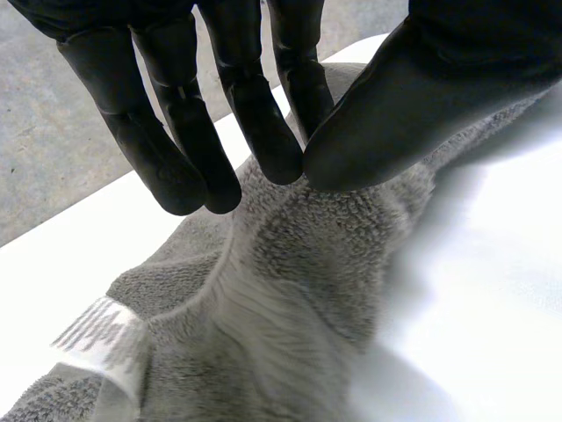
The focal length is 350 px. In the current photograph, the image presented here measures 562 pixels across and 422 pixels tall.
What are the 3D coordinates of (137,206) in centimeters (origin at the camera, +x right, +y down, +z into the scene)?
(-21.6, -1.2, 51.5)

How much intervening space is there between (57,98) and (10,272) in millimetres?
305

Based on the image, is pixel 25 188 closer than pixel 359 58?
Yes

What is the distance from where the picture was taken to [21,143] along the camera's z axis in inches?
22.81

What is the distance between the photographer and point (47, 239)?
538 millimetres

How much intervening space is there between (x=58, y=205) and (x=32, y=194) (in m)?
0.04

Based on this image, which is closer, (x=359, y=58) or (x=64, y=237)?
(x=64, y=237)

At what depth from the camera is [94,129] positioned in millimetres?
636

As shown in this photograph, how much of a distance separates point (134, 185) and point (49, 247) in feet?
0.53

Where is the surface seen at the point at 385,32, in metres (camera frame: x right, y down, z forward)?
(0.302, -0.533, 1.003)

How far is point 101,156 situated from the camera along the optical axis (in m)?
0.65

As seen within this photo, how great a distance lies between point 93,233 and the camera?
49.1 centimetres

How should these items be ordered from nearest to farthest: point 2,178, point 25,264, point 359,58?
1. point 25,264
2. point 2,178
3. point 359,58

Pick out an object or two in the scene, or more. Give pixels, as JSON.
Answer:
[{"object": "white label", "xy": [105, 338]}, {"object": "towel", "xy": [299, 290]}]

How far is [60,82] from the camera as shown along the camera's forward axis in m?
0.59

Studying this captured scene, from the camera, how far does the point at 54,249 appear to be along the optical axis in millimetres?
495

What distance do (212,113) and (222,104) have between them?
1.30 inches

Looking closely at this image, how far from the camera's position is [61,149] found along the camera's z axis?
0.61 meters
